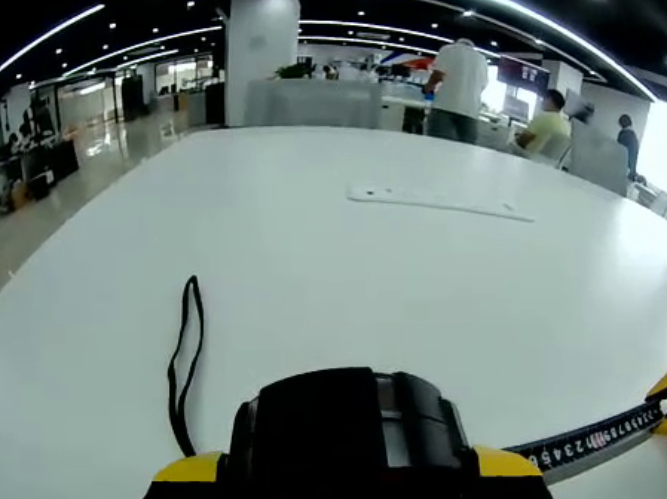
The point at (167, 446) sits 0.130 m from the camera.
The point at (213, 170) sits 0.523 m from the camera.
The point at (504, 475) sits 0.063 m from the camera.
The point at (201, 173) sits 0.508 m from the camera.
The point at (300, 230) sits 0.331 m from the camera.
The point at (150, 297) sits 0.234 m from the camera.
